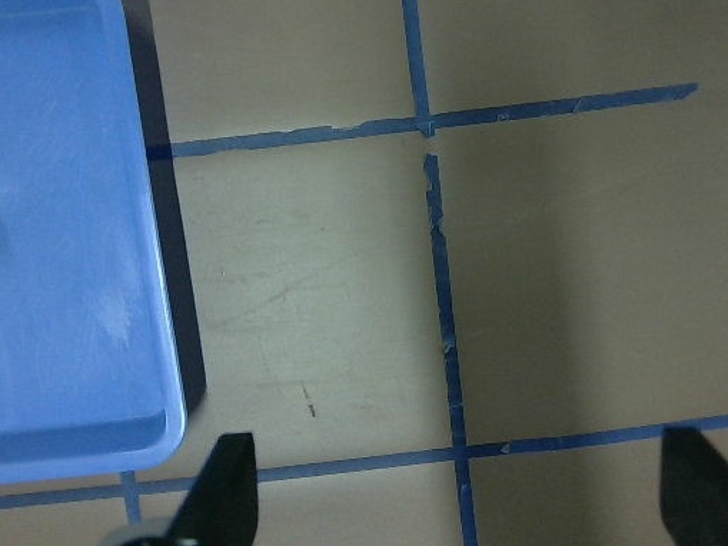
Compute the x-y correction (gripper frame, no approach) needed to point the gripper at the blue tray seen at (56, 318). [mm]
253 millimeters left, 54 millimeters down

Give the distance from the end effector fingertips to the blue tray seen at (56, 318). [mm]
approx 390 millimeters

